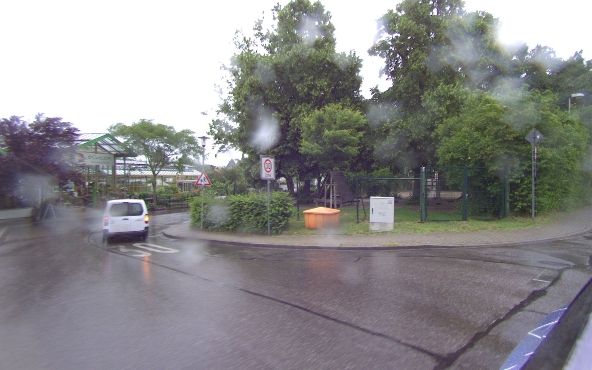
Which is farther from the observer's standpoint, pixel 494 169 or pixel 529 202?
pixel 494 169

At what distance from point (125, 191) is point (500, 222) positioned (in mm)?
34669

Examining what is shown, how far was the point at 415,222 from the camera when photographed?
1136cm

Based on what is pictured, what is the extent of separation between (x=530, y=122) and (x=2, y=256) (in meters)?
19.1

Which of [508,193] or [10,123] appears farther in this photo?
[10,123]

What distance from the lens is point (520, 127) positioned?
11.2 metres

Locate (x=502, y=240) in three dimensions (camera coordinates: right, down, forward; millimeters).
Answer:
(5753, 1562, 8369)

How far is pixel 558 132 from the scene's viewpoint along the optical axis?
12.2 meters

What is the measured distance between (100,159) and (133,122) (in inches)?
169

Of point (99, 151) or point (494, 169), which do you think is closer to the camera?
point (494, 169)

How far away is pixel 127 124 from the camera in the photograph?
30.6 m

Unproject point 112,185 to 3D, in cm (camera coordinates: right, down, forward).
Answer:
(-1764, 34, 2998)

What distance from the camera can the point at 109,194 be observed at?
2960 centimetres

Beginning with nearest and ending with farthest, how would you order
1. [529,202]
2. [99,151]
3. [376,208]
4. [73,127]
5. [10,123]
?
[376,208] < [529,202] < [10,123] < [73,127] < [99,151]

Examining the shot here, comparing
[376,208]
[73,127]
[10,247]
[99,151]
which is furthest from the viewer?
[99,151]

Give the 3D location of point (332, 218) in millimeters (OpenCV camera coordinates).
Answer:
(1541, 1332, 11597)

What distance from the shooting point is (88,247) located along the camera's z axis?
11757 millimetres

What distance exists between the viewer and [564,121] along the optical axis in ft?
41.0

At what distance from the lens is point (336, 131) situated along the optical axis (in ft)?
44.1

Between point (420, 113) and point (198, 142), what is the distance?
21.3m

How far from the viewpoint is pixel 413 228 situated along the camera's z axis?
33.3 feet

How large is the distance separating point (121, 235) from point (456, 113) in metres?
17.1

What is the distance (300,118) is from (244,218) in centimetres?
747
